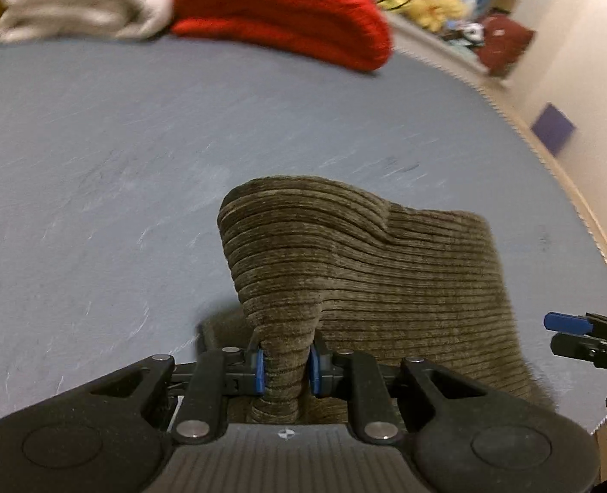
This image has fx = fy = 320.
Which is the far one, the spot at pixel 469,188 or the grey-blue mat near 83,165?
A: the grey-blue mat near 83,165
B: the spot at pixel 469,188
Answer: B: the spot at pixel 469,188
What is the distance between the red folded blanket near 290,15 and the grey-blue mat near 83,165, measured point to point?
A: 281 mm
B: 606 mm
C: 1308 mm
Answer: B: 606 mm
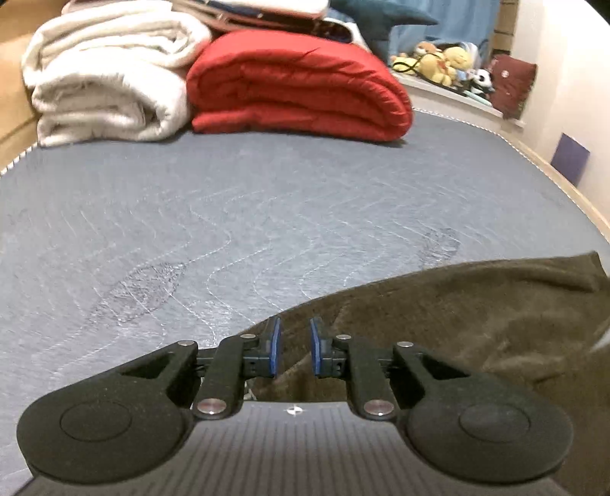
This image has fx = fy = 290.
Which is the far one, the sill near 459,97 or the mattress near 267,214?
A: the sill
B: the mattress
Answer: A: the sill
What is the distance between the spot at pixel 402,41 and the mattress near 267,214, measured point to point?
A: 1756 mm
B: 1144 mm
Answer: A: 1756 mm
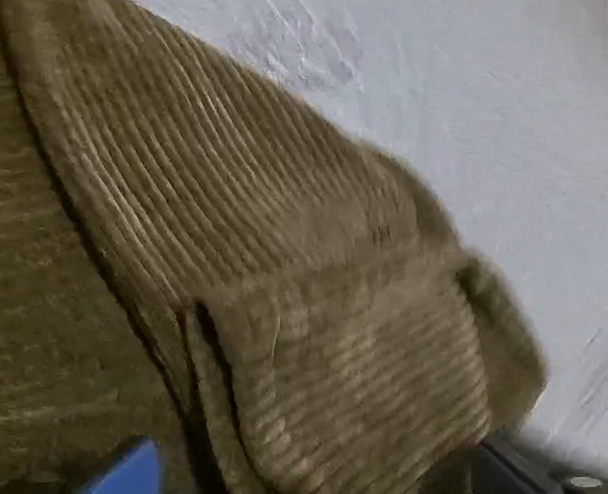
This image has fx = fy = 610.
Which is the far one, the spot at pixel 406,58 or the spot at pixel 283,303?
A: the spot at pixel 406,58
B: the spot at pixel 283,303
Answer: A: the spot at pixel 406,58
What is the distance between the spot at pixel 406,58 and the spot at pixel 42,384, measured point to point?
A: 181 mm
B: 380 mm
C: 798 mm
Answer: B: 380 mm
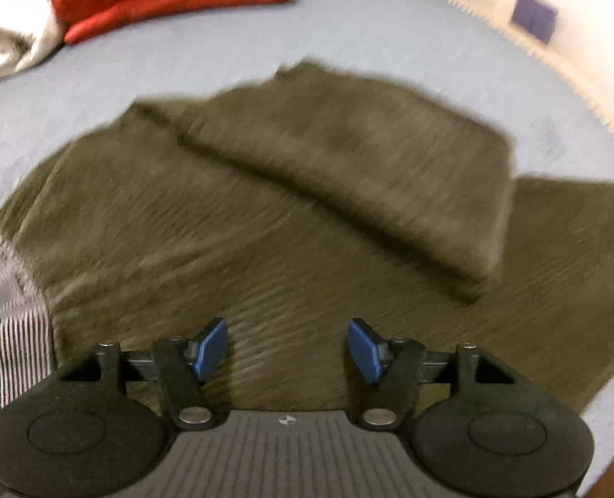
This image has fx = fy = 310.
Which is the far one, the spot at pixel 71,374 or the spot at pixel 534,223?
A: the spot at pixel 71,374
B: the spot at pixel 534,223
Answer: B: the spot at pixel 534,223
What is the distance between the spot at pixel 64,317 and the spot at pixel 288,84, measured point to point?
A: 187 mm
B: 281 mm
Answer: B: 281 mm
